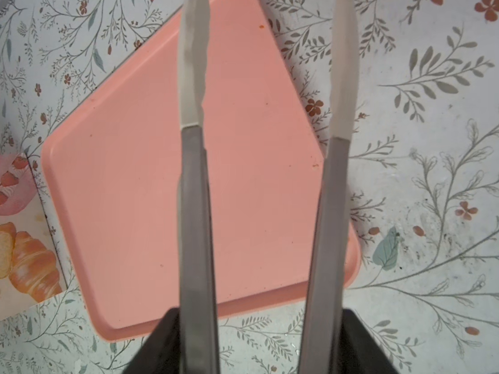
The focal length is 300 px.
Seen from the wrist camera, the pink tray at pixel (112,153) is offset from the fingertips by eighteen centimetres to the left.
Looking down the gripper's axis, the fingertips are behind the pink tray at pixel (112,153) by twenty-seven centimetres.
